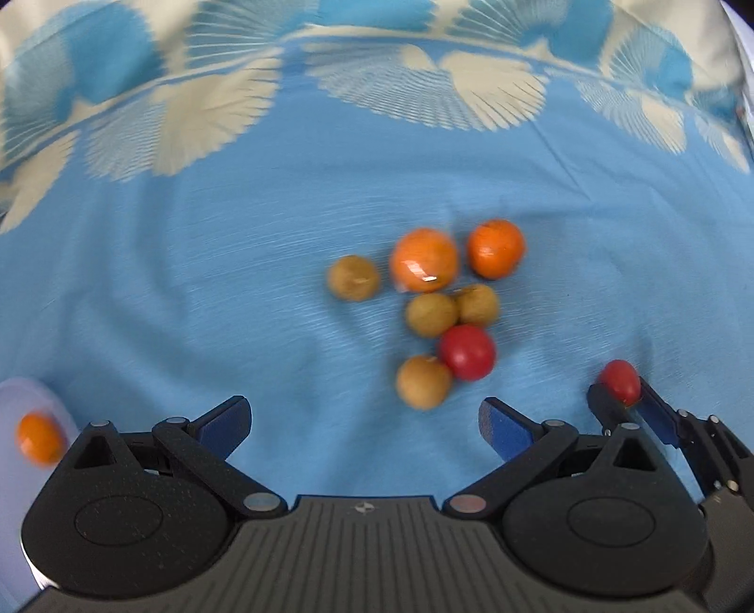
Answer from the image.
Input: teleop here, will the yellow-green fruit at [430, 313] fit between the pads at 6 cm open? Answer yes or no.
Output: Yes
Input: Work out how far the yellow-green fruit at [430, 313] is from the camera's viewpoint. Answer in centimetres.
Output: It's about 17.8 cm away.
